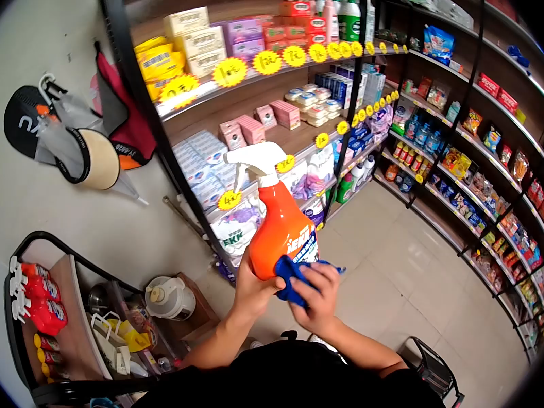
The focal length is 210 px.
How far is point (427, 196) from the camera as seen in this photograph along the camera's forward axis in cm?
204.3

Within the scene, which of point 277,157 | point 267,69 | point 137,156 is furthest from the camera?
point 137,156

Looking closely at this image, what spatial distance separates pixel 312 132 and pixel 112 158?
2.901ft

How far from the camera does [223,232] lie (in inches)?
35.59

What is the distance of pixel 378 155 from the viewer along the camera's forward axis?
200.8 centimetres

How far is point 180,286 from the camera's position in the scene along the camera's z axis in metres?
1.13

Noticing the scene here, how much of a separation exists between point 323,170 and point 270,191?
2.991 feet

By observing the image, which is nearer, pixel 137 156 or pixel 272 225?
pixel 272 225

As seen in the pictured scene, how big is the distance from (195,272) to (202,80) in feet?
5.02

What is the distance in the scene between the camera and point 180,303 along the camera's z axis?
1067mm

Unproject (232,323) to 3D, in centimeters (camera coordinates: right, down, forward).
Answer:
(-6.7, 21.1, 31.8)

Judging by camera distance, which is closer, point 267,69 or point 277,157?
point 277,157

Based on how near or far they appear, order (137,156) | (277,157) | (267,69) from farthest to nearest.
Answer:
(137,156) → (267,69) → (277,157)

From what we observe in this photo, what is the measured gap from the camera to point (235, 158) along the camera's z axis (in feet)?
0.90

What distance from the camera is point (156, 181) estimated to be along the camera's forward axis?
0.88 meters

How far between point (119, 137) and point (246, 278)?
27.11 inches

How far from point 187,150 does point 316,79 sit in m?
0.88

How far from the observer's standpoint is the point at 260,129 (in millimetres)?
856

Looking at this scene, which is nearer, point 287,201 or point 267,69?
point 287,201

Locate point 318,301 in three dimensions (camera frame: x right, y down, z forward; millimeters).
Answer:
(76, 155, 301)

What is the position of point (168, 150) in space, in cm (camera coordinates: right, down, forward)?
(-24.5, -12.7, 43.8)

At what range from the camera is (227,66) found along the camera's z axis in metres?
0.42

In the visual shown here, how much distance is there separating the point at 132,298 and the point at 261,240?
137.6 cm
